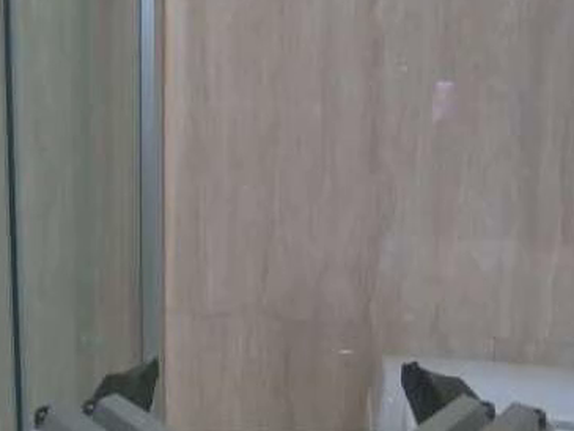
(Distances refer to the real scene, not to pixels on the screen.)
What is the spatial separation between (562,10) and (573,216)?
24.3cm

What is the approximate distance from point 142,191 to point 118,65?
0.525ft

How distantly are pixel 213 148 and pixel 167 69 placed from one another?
5.07 inches

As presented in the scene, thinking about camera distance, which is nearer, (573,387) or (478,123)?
(573,387)

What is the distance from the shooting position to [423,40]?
0.826m

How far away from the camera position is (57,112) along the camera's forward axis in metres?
0.827

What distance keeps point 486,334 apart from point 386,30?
0.413m

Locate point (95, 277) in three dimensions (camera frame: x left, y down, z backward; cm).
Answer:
(31.9, 7.8, -82.9)

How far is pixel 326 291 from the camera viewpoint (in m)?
0.881

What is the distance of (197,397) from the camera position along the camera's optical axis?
3.010 feet

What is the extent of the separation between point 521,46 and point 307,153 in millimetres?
357

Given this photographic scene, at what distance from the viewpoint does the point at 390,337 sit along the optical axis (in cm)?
88.0

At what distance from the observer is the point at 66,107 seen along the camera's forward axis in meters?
0.826

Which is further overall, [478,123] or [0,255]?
[0,255]

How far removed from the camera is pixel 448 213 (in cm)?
85.1

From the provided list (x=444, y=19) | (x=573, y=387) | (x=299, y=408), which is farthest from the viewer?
(x=299, y=408)

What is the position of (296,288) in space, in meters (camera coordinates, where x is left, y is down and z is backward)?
(-0.015, 0.096, -0.885)

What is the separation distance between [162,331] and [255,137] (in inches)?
12.19

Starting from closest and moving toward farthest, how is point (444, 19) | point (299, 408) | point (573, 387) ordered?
point (573, 387) → point (444, 19) → point (299, 408)

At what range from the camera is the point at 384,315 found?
87.8cm

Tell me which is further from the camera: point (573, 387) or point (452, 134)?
point (452, 134)

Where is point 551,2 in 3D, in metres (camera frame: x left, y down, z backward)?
(-0.407, -0.247, -0.805)

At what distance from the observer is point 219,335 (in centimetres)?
90.4
